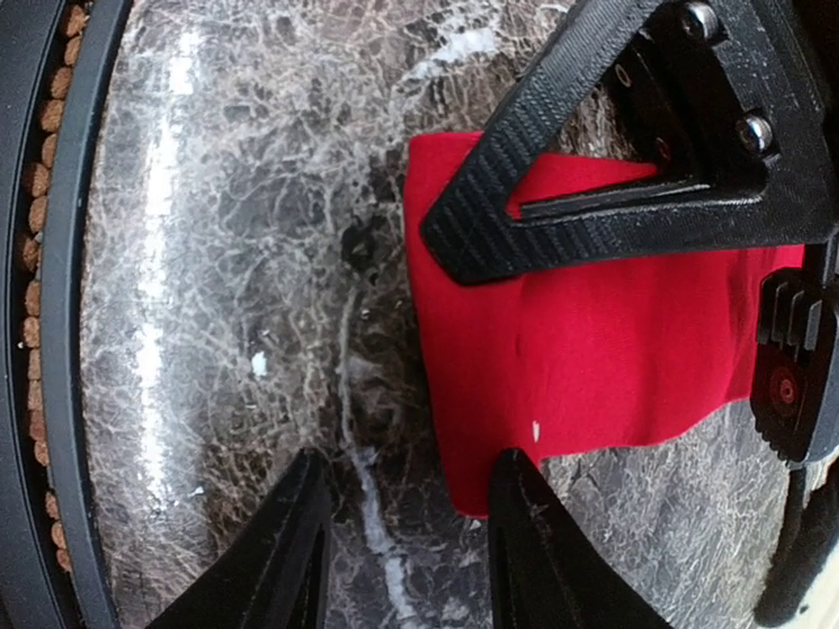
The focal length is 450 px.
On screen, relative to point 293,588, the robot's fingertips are higher.
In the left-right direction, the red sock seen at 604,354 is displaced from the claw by 4.9 cm right.
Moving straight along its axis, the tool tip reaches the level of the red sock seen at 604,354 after 3.3 cm.
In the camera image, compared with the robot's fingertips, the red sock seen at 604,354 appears higher.
